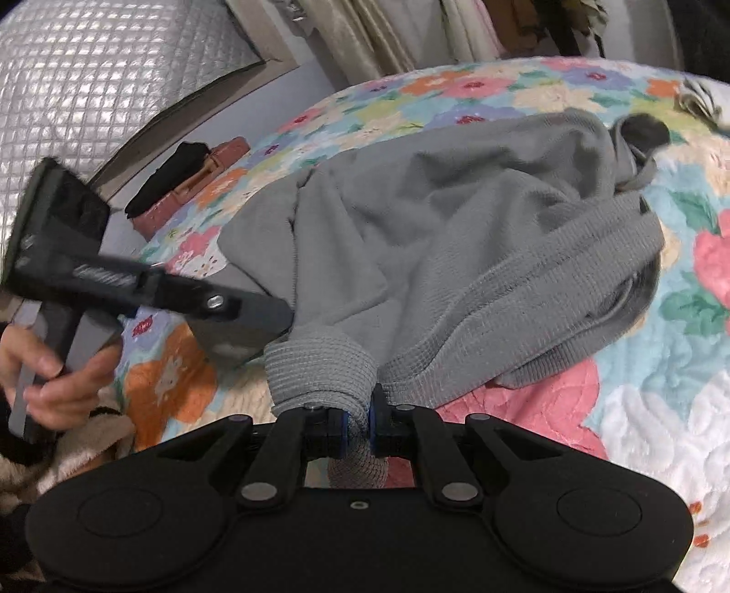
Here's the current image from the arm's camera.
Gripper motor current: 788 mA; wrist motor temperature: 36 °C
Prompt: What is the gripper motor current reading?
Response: 788 mA

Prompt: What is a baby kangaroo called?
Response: A joey

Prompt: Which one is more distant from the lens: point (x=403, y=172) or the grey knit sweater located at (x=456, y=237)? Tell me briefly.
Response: Point (x=403, y=172) sits farther back.

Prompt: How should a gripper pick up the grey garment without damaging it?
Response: Pinch a fold gently and lift slowly

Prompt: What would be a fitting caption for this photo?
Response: A black gripper holds part of a grey knit garment lying on a colorful flowered bedspread.

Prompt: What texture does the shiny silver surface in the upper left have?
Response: It has a quilted texture made up of small, puffy squares.

